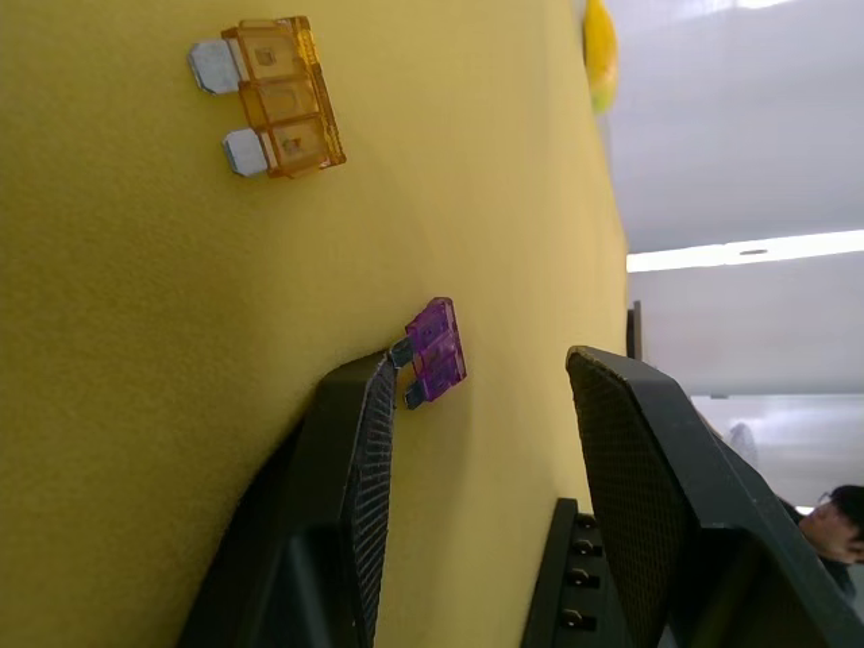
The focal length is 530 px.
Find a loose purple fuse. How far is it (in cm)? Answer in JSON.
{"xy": [435, 354], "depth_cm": 10.1}
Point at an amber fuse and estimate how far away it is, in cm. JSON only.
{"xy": [277, 99], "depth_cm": 6.7}
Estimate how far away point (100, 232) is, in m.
0.05
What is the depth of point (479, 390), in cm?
12.9
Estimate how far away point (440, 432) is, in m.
0.11
